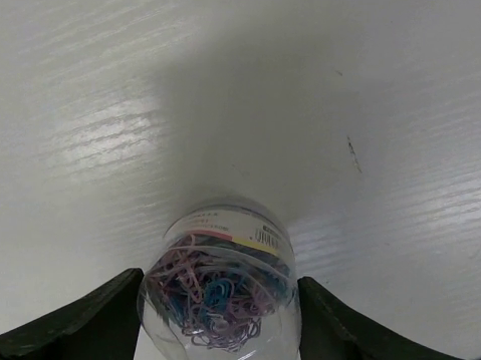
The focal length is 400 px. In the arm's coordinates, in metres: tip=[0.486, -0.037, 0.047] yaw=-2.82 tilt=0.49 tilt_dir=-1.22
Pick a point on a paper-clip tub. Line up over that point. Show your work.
Paper-clip tub: at (219, 304)
Spot straight below the gripper: (218, 281)
Gap right in the picture ~ 0.002 m
Gap up in the picture ~ 0.003 m
Picture right, in the arm's axes = (cos(yaw), sin(yaw)) = (cos(-2.82), sin(-2.82)) = (-0.949, -0.316)
Picture up, in the arm's axes = (-sin(yaw), cos(yaw)) = (0.316, -0.949)
Move = gap right * picture right + gap up * picture up = 0.002 * (-0.949, -0.316) + 0.003 * (0.316, -0.949) = (-0.001, -0.003) m
Goal = tip + move = (0.486, -0.037) + (-0.001, -0.003) = (0.485, -0.040) m
Length of the move = sqrt((-0.001)**2 + (-0.003)**2) = 0.003 m
Lined up already (within 0.02 m)? 0.003 < 0.02, so yes
